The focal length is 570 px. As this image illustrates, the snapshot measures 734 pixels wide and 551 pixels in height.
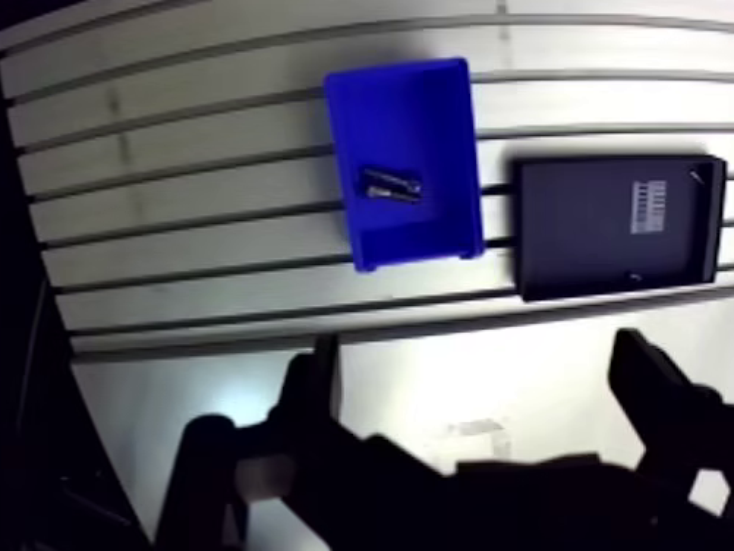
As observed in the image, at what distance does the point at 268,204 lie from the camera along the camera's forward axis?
0.492 m

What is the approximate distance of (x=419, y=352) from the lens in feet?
1.745

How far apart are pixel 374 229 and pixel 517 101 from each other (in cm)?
16.9

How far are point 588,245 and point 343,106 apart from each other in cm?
25.6

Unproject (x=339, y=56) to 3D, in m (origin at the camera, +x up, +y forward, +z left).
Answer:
(0.183, 0.444, 0.024)

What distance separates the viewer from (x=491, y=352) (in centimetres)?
53.3

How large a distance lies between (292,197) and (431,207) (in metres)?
0.122

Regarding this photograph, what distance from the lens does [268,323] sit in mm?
537

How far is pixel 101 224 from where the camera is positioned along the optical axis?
1.634 feet

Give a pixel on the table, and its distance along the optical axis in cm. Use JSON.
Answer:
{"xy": [172, 205], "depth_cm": 49.2}

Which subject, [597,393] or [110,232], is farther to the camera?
[597,393]

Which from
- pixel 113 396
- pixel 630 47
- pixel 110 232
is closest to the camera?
pixel 630 47

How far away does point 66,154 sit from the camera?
1.550 ft

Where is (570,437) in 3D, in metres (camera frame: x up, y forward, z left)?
(-0.178, 0.573, -0.224)

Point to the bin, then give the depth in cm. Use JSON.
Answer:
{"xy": [413, 242], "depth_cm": 48.1}

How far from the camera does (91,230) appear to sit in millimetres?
500

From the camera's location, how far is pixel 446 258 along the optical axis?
511 mm

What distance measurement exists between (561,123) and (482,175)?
0.281 ft

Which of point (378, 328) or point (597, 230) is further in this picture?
point (378, 328)
